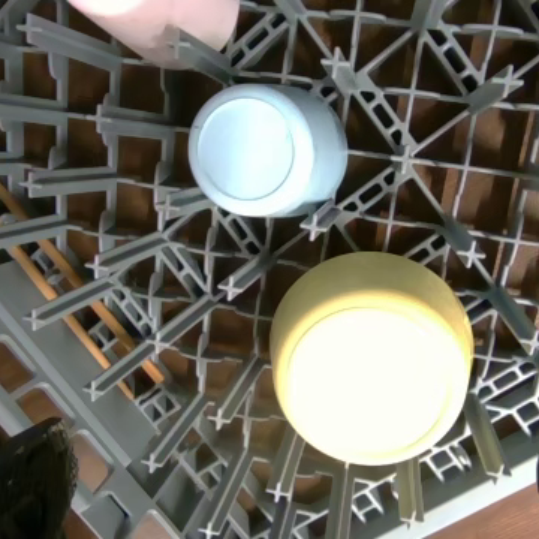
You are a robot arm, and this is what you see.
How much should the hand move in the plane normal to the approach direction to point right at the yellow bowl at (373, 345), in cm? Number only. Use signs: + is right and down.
(+3.3, +6.3)
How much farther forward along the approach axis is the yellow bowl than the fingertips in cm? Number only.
13.1
